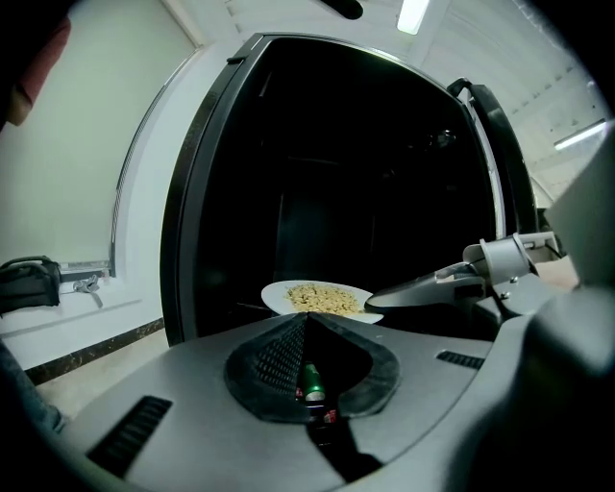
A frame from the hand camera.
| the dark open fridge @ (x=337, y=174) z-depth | 40 centimetres |
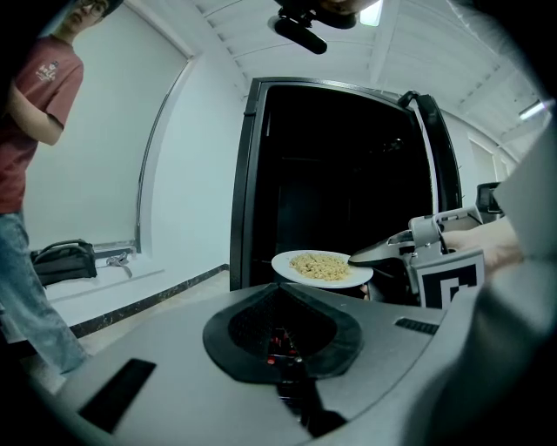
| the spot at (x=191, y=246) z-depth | 115 centimetres |
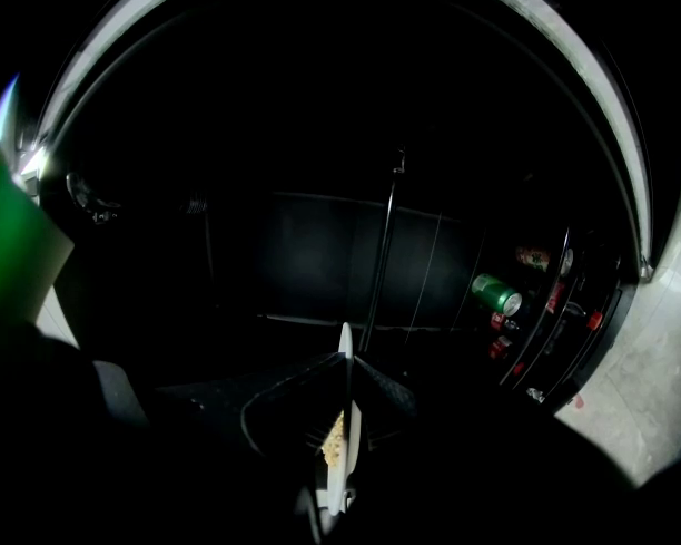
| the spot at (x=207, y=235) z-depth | 32 centimetres |
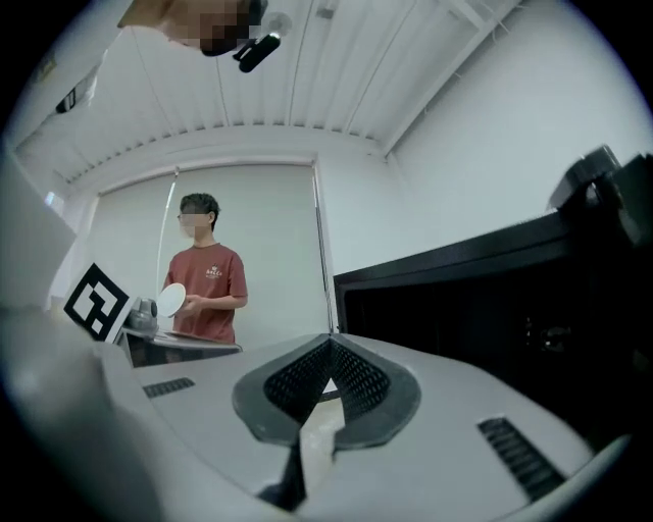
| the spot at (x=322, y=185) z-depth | 152 centimetres |
